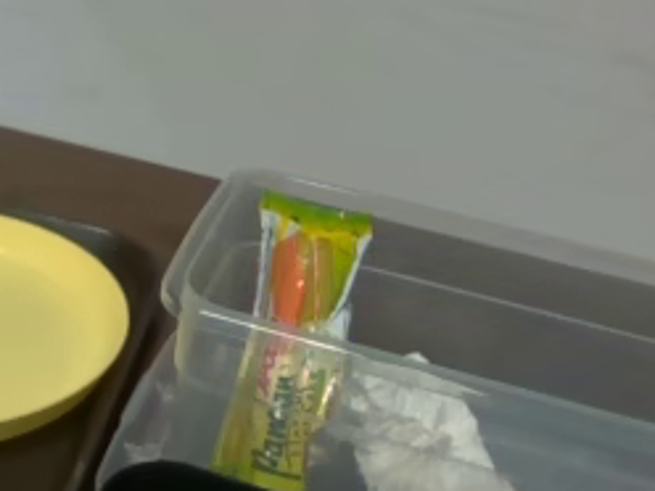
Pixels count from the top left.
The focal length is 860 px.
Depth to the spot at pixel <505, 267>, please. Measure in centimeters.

Around 41.4 cm.

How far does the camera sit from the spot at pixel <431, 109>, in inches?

Around 22.9 in.

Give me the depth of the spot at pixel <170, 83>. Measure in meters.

Around 0.592 m.

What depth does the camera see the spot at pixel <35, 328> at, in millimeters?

Around 396 mm.

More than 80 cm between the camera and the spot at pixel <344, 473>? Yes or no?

No.

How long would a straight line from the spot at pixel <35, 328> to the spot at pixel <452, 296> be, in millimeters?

Around 201 mm.

